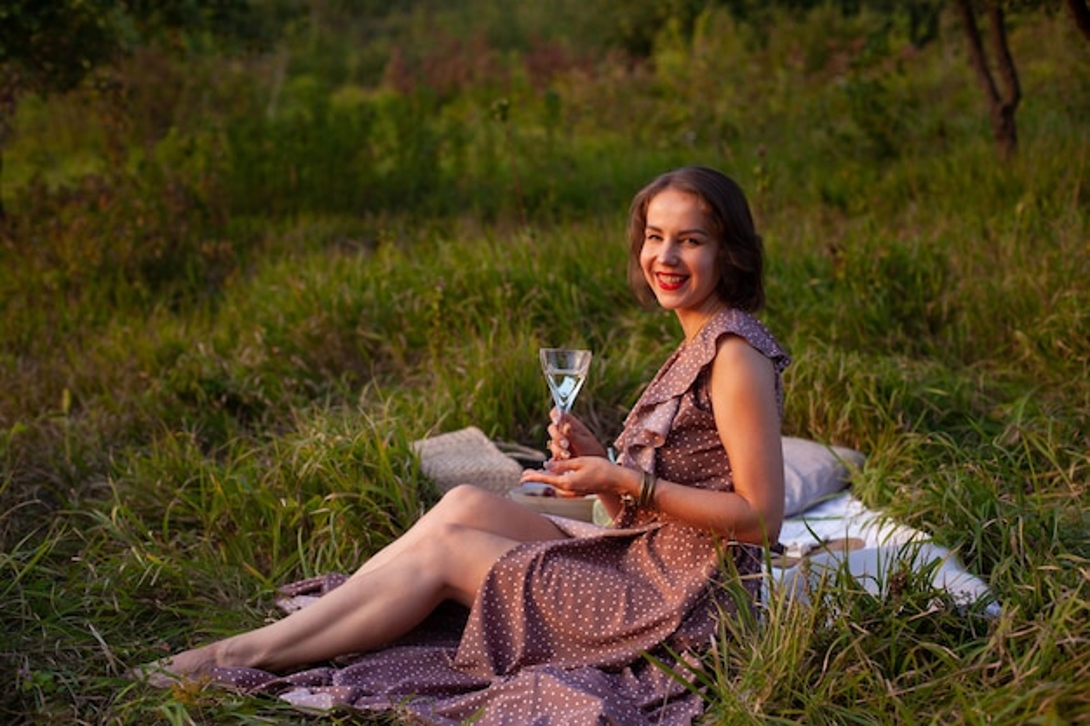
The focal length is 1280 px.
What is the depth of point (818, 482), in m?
4.582
